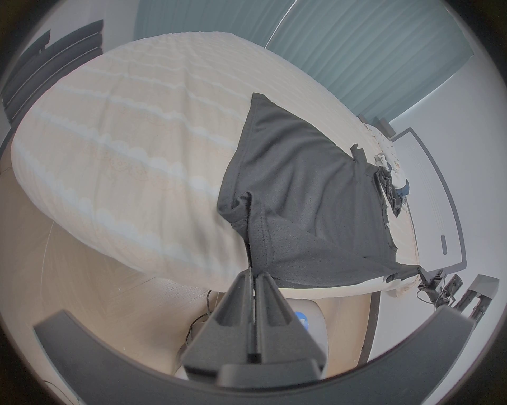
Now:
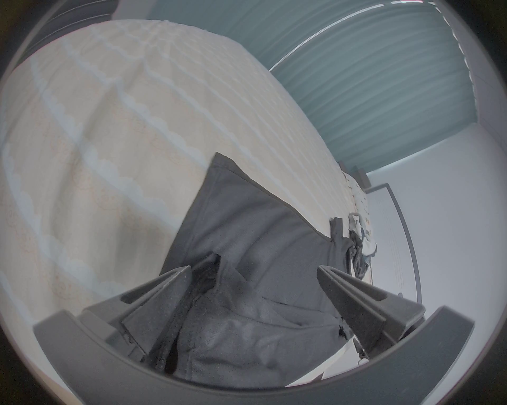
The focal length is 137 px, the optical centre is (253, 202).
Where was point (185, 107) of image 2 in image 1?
[226, 77]
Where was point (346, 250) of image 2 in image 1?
[373, 175]
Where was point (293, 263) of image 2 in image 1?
[319, 153]
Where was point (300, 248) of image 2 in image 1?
[323, 148]
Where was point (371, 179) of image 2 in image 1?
[394, 127]
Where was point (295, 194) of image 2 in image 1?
[311, 121]
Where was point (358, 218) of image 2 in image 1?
[383, 156]
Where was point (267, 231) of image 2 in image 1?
[294, 130]
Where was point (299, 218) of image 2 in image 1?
[316, 131]
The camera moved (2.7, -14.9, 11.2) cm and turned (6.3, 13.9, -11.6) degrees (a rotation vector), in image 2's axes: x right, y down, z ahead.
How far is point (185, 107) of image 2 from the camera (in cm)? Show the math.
In image 1: (226, 77)
Lens distortion: too large to triangulate
Estimated depth ~ 15.8 cm
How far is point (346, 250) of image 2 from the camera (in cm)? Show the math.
In image 1: (373, 175)
Lens distortion: too large to triangulate
Estimated depth ~ 42.6 cm
